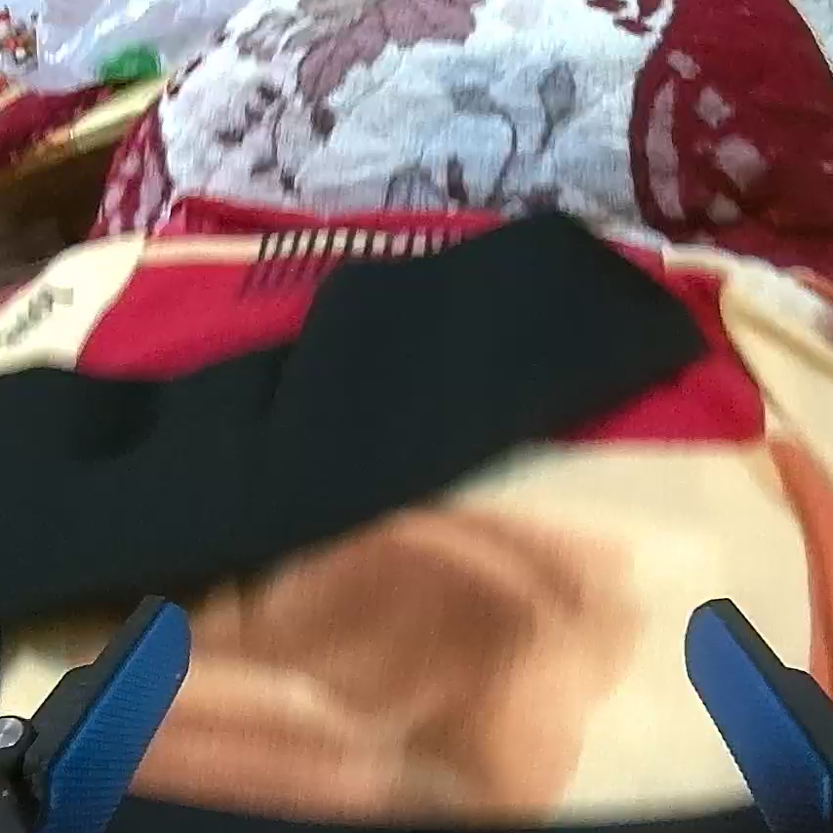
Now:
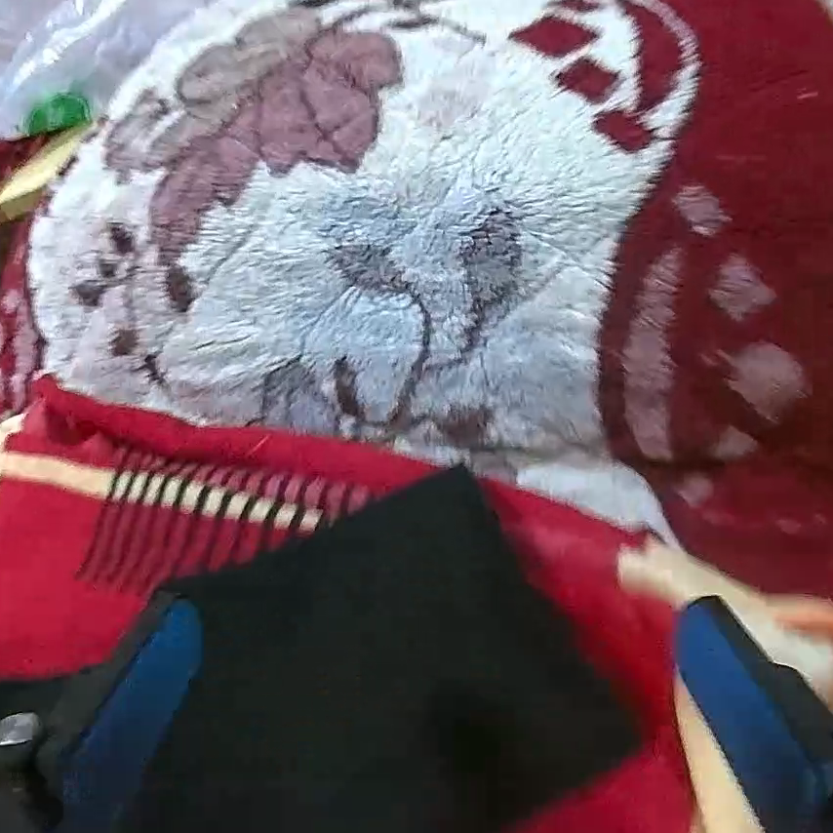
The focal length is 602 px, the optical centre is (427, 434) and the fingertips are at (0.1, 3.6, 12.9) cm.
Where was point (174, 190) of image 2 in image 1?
[317, 60]
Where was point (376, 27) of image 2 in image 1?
out of view
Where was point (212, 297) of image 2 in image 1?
[351, 124]
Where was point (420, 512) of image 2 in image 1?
[525, 226]
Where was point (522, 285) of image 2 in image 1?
[578, 107]
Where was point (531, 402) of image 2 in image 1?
[587, 180]
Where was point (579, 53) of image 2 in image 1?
out of view
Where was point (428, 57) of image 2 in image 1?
out of view
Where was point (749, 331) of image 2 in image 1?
[723, 132]
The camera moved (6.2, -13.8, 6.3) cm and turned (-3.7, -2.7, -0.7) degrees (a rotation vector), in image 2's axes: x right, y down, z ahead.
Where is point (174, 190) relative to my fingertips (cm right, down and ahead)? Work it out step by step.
Same point in image 1: (317, 60)
Lens distortion: too large to triangulate
Depth by eye ≈ 23.2 cm
Right of the camera ≈ -11.1 cm
Down from the camera ≈ -10.7 cm
Offset = (right, down, depth) - fingertips = (-11.1, -10.7, 23.2) - (0.1, 3.6, 12.9) = (-11.2, -14.3, 10.3) cm
Between the fingers? no
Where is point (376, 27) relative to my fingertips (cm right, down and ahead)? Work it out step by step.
Same point in image 1: out of view, so can't triangulate
Depth by eye ≈ 22.8 cm
Right of the camera ≈ -2.3 cm
Down from the camera ≈ -18.6 cm
Offset = (right, down, depth) - fingertips = (-2.3, -18.6, 22.8) - (0.1, 3.6, 12.9) = (-2.4, -22.2, 9.9) cm
Between the fingers? no
